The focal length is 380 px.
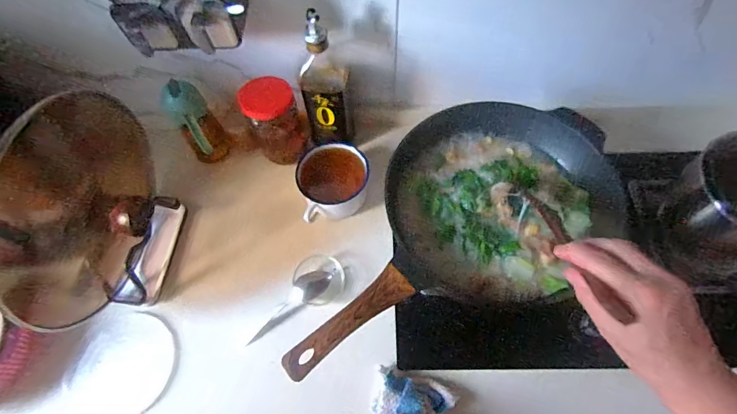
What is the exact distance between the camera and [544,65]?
2.514 feet

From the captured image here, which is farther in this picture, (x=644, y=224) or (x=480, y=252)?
(x=644, y=224)

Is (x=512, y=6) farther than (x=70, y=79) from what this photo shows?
Yes

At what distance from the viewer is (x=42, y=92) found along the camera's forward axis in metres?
0.57

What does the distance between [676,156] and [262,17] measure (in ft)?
2.63

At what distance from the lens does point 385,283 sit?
49.7cm

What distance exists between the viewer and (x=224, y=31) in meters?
0.55

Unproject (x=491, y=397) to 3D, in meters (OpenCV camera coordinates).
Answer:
(0.197, 0.304, 0.607)

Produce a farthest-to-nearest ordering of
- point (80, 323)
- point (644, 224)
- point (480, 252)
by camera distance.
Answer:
point (644, 224), point (80, 323), point (480, 252)

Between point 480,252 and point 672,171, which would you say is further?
point 672,171

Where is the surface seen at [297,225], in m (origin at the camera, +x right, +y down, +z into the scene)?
(-0.140, 0.036, 0.754)

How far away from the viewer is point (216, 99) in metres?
0.76

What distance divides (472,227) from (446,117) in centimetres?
20.5

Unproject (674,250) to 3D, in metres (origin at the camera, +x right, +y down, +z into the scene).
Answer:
(0.553, 0.079, 0.688)

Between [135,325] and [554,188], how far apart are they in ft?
2.55

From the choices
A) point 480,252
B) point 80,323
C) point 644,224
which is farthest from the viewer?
point 644,224

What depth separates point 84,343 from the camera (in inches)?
26.04

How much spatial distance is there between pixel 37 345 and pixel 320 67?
66.3 cm

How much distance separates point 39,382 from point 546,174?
0.92 m

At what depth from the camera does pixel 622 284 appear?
0.30 metres

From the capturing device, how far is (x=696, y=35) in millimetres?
657

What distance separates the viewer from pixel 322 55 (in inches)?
26.13

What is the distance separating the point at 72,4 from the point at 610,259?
80.7 cm
